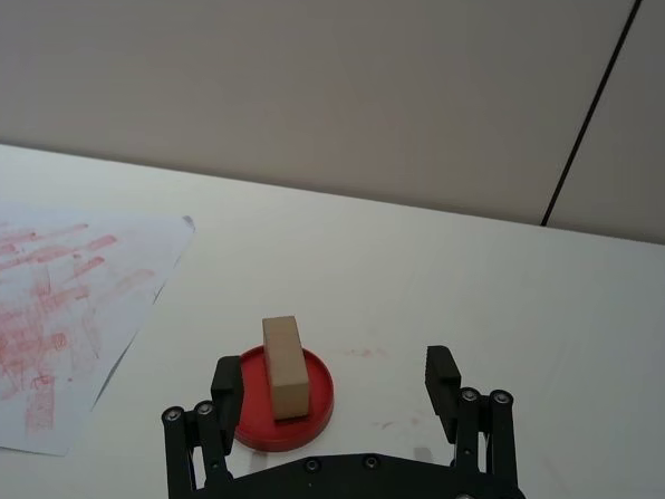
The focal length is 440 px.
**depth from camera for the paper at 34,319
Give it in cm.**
27.9 centimeters

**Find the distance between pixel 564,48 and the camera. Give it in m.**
0.322 meters

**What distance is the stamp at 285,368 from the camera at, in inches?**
8.9 inches

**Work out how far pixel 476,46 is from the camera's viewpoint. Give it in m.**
0.329 meters

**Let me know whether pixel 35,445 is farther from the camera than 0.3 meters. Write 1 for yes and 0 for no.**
0

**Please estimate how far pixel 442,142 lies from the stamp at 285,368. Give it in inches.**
9.8 inches

